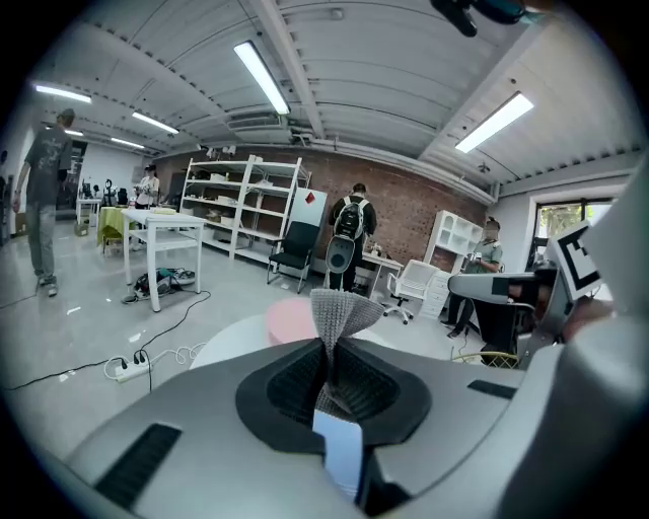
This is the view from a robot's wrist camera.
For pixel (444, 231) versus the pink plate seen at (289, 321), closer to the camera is the pink plate seen at (289, 321).
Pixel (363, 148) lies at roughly 2.19 m from the camera.
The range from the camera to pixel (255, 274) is 2.22 m.
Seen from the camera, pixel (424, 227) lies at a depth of 2.61 m.
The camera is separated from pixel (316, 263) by 2.99 m.
